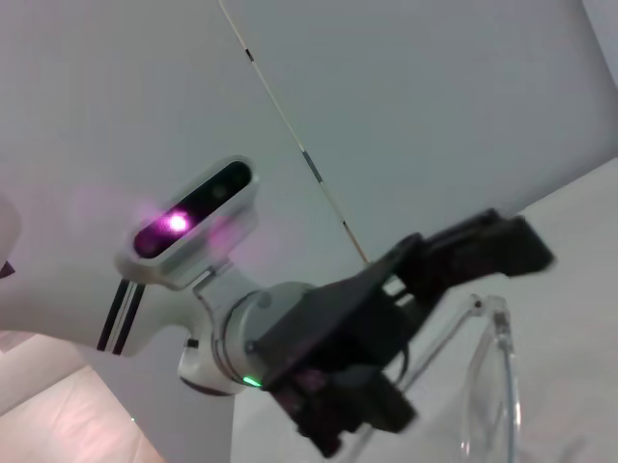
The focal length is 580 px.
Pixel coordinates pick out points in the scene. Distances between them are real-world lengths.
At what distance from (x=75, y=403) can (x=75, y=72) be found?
1.968 meters

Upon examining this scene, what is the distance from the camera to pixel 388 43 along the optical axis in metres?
0.678

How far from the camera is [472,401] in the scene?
47.6 cm

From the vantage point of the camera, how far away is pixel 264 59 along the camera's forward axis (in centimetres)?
66.5

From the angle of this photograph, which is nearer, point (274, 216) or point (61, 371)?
point (274, 216)

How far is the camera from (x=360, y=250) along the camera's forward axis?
2.480ft

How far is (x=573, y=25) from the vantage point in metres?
0.699

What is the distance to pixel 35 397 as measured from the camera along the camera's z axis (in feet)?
8.240

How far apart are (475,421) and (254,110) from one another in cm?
41.5

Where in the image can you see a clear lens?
[494, 386]

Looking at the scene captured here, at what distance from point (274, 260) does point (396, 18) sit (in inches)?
12.75

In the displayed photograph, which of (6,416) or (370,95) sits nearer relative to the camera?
(370,95)

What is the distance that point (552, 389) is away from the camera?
44.6 centimetres

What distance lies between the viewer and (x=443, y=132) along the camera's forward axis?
721 millimetres

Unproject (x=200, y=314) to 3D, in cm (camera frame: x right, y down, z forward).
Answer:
(-7.5, 5.4, 38.3)

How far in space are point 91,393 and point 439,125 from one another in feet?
6.710

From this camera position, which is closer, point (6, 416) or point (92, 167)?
point (92, 167)

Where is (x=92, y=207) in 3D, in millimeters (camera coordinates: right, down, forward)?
(-263, -30, 694)
